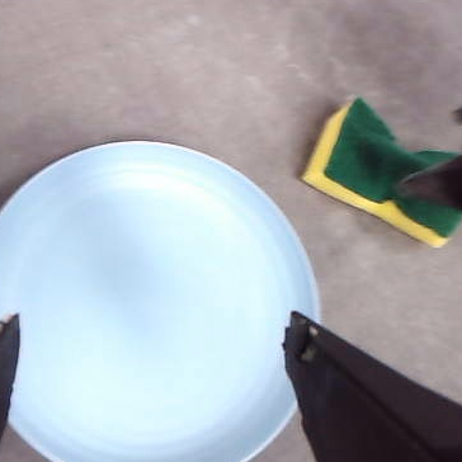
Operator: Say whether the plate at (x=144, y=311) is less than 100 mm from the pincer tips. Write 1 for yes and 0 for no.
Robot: 0
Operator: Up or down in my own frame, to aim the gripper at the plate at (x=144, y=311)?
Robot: down
